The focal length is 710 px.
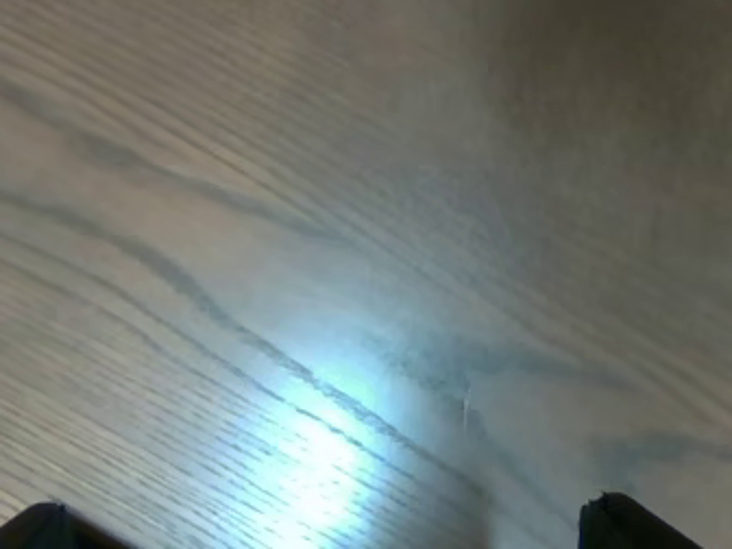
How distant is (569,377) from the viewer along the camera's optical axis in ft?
1.095

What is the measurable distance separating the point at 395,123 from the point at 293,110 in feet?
0.162

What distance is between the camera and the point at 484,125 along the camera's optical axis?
327mm

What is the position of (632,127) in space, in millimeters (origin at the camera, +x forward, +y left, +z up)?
(319, -119, 66)

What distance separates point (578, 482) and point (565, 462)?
0.037ft

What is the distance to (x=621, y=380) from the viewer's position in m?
0.331

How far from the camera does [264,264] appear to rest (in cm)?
34.7

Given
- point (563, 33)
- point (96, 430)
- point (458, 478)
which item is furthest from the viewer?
point (96, 430)

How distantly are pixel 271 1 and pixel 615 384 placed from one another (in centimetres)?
24.2

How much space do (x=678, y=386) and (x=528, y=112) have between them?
0.144m

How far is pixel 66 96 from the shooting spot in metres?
0.352

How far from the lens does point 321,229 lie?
13.46 inches

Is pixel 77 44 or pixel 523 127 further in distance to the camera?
pixel 77 44

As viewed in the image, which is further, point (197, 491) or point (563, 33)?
point (197, 491)

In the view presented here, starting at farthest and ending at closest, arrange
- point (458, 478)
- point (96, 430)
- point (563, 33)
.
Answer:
1. point (96, 430)
2. point (458, 478)
3. point (563, 33)

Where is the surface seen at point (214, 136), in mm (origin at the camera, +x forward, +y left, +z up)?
(344, 74, 67)

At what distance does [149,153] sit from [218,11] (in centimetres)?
7.6

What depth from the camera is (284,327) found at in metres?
0.349

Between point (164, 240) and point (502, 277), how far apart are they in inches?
6.56

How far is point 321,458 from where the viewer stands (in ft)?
1.161

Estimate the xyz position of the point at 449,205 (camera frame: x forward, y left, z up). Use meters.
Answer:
(0.333, -0.039, 0.032)

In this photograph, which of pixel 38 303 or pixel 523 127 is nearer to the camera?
pixel 523 127

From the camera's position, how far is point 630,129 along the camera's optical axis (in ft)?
1.046
